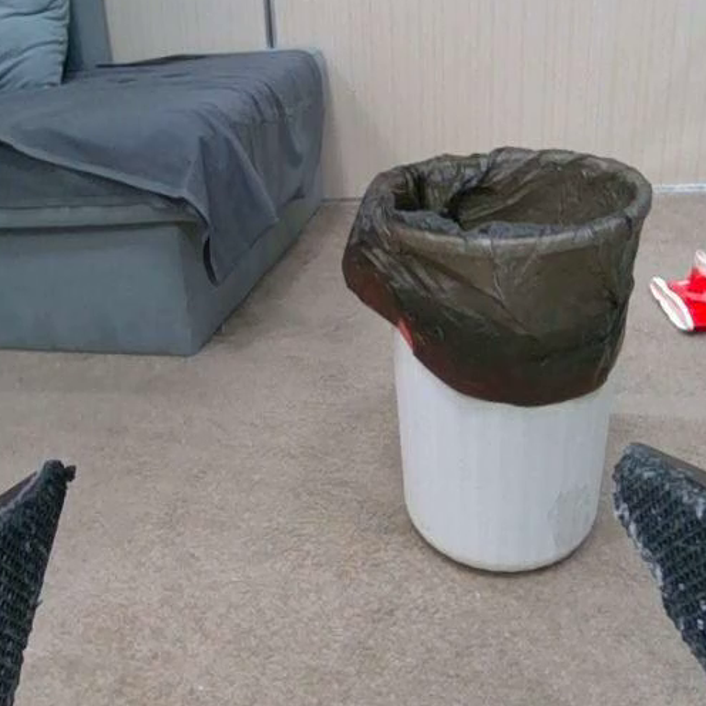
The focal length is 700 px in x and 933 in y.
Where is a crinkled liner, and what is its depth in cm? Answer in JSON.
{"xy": [497, 256], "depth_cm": 54.6}
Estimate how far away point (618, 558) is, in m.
0.640
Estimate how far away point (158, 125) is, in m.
1.017
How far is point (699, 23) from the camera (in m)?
1.397
